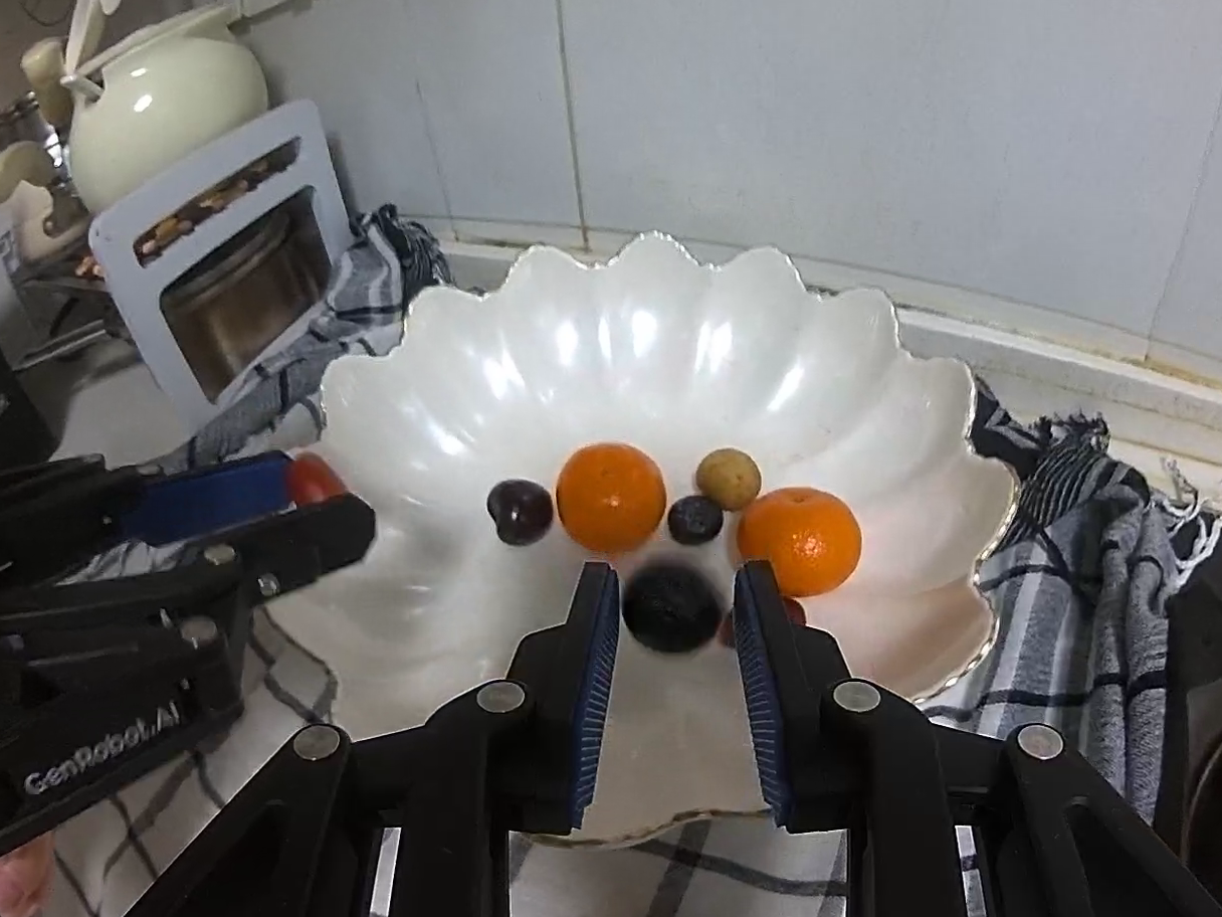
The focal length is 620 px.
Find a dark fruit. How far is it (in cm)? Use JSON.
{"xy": [524, 508], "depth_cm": 24.7}
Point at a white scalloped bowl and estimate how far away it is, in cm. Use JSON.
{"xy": [652, 349], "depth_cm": 32.3}
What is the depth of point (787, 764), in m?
0.07
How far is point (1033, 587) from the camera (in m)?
0.22
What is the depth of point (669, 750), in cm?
18.6
